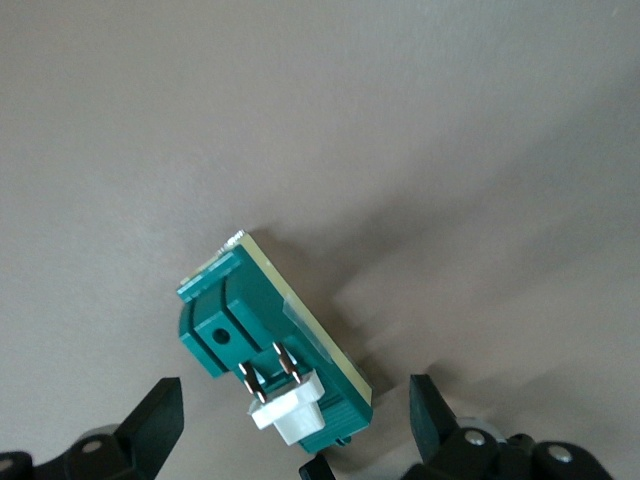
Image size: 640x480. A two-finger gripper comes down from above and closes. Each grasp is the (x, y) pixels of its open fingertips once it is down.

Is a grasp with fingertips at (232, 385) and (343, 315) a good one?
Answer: Yes

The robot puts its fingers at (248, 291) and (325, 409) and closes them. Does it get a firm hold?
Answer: No

